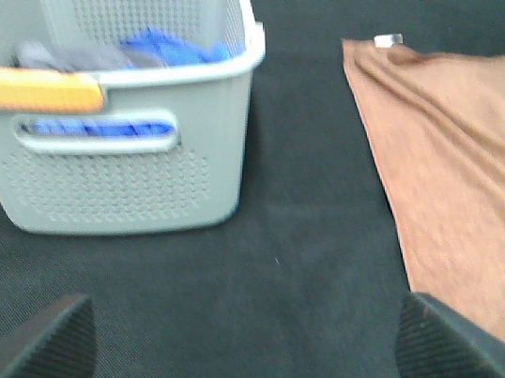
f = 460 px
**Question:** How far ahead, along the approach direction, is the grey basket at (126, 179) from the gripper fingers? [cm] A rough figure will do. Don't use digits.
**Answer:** twenty-nine centimetres

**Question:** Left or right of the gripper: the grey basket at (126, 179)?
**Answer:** left

